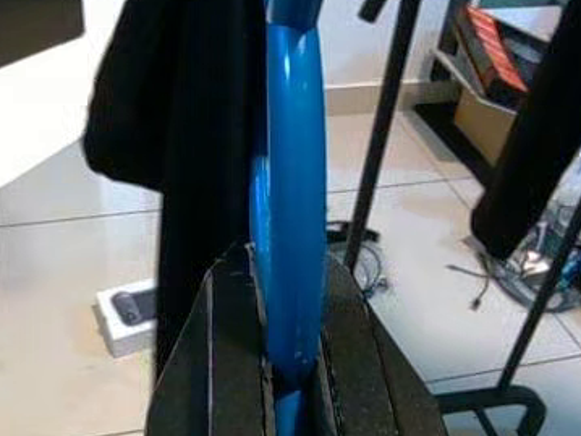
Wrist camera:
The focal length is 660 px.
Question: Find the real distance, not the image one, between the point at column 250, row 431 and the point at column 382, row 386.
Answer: 1.6 centimetres

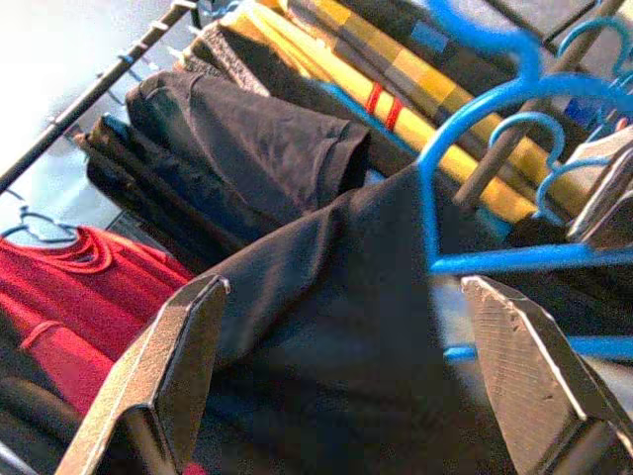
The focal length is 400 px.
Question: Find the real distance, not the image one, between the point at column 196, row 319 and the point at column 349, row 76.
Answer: 41.0 centimetres

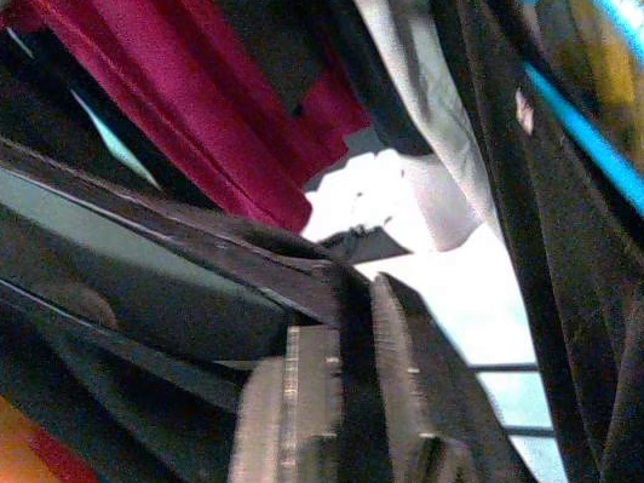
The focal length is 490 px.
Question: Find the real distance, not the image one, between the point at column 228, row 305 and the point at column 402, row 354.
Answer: 3.8 centimetres

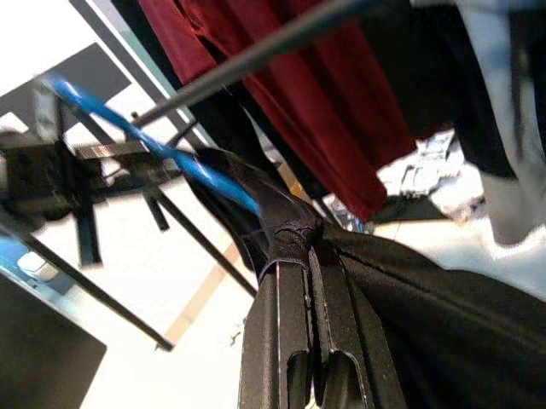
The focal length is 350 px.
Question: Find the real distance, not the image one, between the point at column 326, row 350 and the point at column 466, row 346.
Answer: 5.0 centimetres

